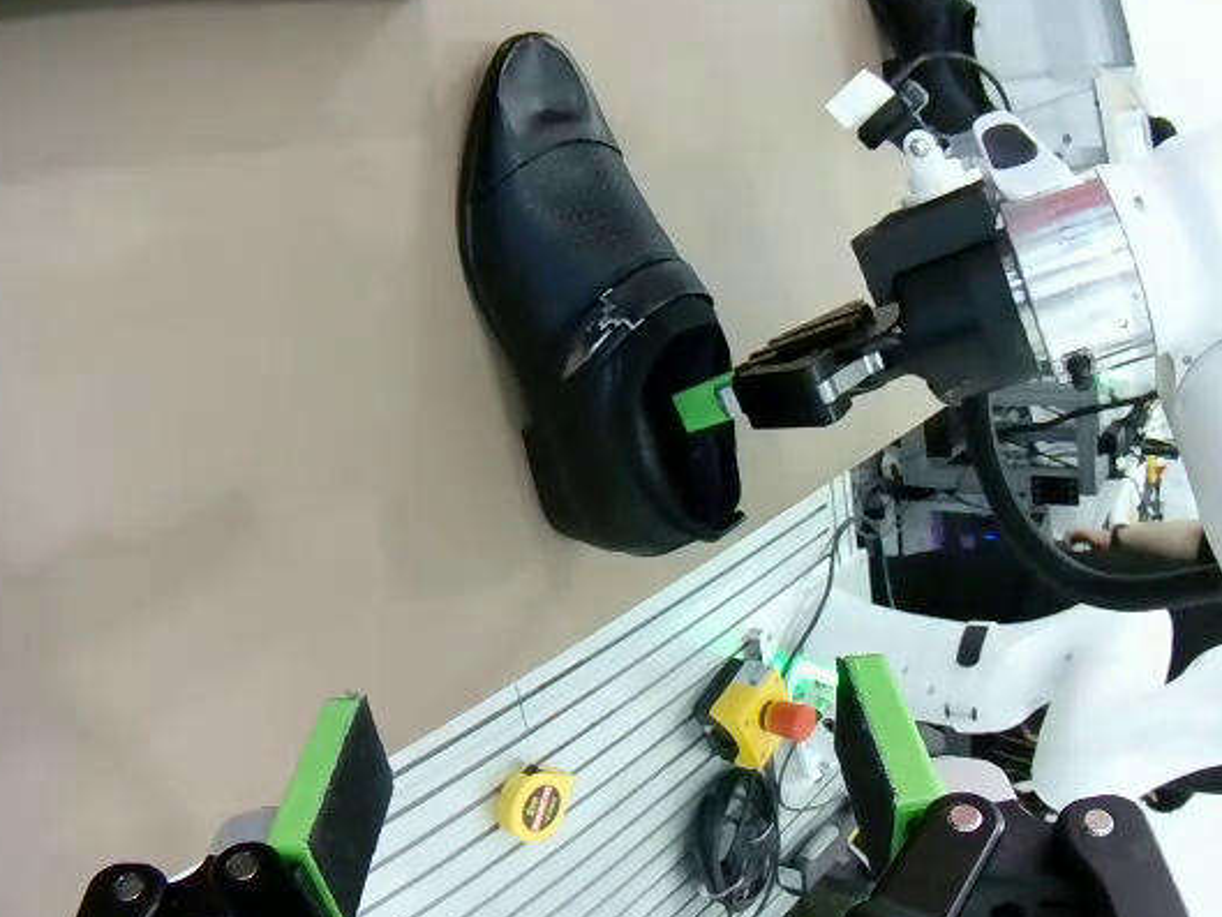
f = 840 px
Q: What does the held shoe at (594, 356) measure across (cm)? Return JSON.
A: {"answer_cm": 10}
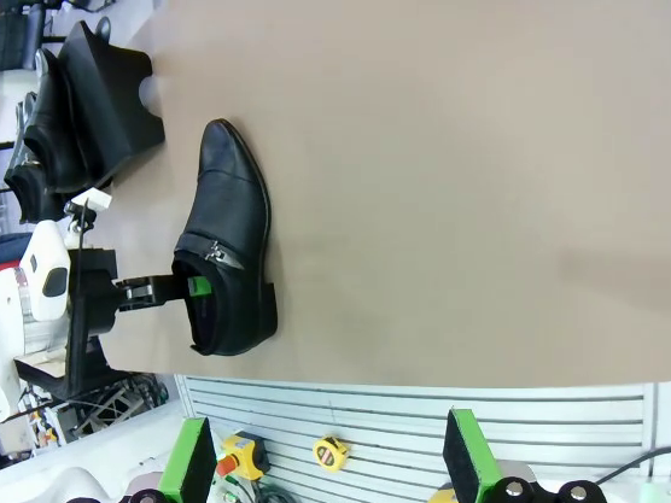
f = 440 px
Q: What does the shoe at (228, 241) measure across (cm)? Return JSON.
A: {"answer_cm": 10}
